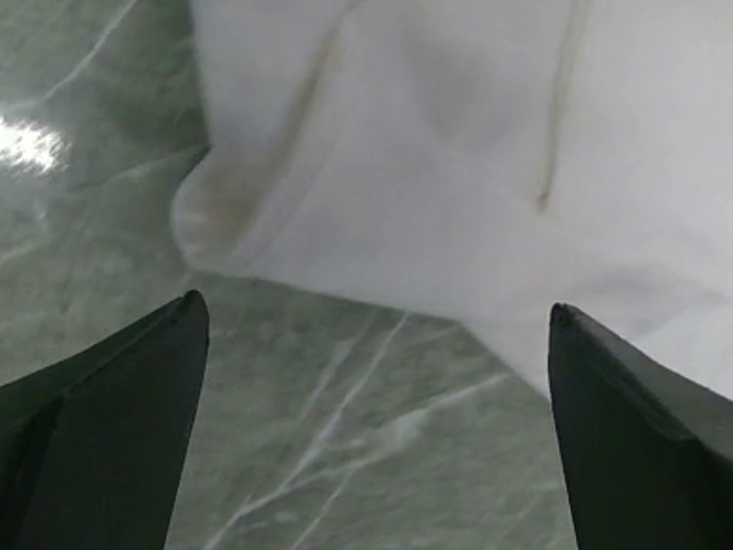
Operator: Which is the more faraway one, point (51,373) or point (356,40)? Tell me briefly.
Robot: Point (356,40), I'd say.
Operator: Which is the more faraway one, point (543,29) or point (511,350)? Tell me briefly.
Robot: Point (511,350), I'd say.
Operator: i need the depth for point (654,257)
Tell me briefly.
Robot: I'd estimate 10.5 inches.
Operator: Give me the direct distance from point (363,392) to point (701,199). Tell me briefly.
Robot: ~5.5 inches
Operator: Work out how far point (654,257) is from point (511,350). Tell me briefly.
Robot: Roughly 2.5 inches.
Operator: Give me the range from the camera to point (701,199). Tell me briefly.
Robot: Close to 10.2 inches.
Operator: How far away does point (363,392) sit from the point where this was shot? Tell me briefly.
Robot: Depth: 10.3 inches.
